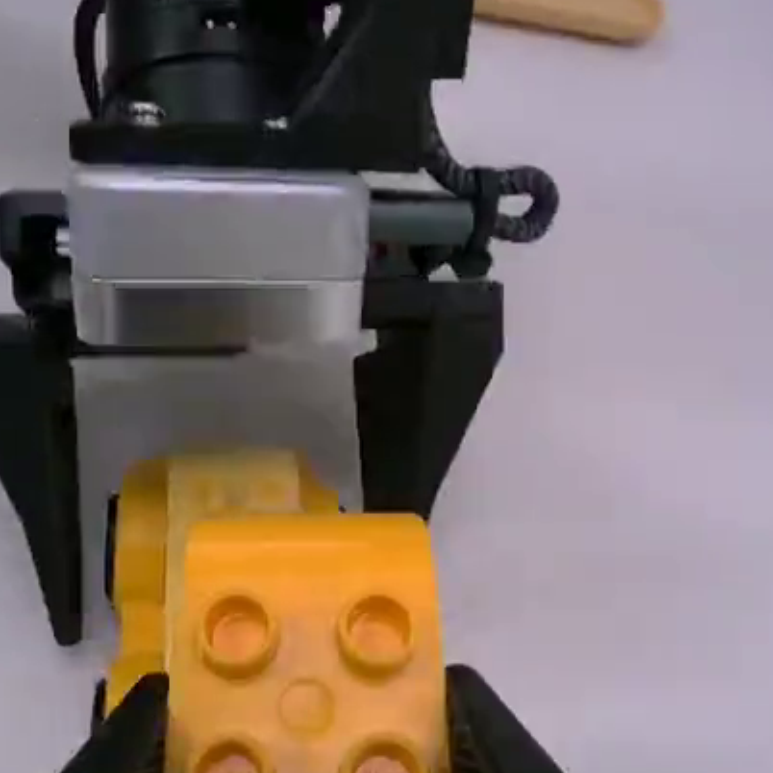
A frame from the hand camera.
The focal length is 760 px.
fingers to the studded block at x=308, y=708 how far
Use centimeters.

around 0.7 cm

